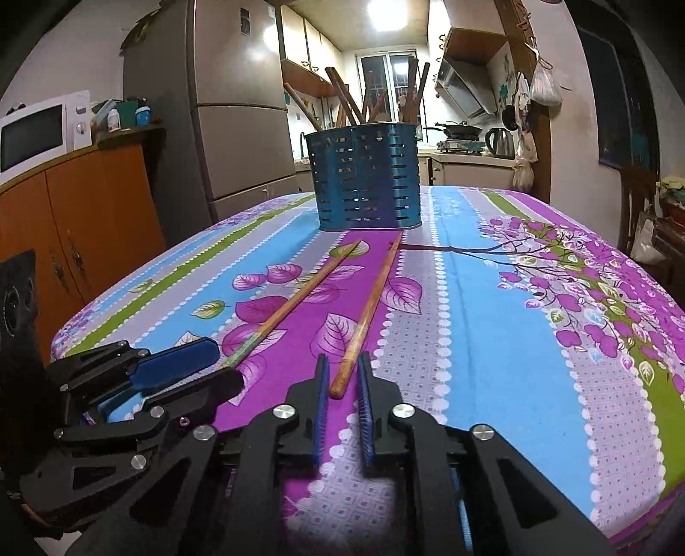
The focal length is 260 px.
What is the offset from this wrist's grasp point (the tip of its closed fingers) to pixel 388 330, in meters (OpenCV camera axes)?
(0.028, -0.013, 0.029)

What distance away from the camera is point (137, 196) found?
2.249ft

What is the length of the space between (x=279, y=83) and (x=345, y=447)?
54.62 inches

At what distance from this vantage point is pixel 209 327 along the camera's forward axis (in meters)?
0.185

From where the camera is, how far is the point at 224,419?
0.110 m

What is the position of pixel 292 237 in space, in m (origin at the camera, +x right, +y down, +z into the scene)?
(-0.068, -0.075, 0.361)

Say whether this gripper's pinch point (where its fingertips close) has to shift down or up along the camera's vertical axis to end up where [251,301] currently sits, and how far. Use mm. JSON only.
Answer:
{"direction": "up", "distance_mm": 28}

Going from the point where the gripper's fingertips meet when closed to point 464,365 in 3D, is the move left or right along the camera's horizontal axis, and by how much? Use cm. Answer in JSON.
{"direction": "right", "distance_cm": 6.3}

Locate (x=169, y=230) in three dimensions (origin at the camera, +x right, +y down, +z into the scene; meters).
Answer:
(-0.730, -0.258, 0.930)

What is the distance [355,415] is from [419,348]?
0.055 meters

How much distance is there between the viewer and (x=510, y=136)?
46.10 inches

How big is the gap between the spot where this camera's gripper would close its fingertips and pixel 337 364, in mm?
10

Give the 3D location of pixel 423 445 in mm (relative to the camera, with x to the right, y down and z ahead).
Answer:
(23, 44, 63)

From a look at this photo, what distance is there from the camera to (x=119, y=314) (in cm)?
22.5

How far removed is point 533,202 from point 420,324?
0.547 meters

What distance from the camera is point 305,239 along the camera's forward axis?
34.1 cm

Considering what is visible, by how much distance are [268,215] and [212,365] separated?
42.1 cm

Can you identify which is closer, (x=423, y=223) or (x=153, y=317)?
(x=153, y=317)

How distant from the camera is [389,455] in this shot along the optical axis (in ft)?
0.218

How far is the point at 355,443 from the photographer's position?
95 mm

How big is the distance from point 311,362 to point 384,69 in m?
3.799

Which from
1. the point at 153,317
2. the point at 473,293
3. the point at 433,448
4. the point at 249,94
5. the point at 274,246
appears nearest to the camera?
the point at 433,448

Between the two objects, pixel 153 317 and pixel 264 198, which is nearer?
pixel 153 317

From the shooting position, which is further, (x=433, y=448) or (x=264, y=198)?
(x=264, y=198)

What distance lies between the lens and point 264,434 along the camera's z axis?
6.8 centimetres

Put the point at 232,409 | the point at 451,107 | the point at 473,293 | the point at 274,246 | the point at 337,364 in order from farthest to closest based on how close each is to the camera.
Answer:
1. the point at 451,107
2. the point at 274,246
3. the point at 473,293
4. the point at 337,364
5. the point at 232,409

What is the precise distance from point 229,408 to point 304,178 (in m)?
1.709
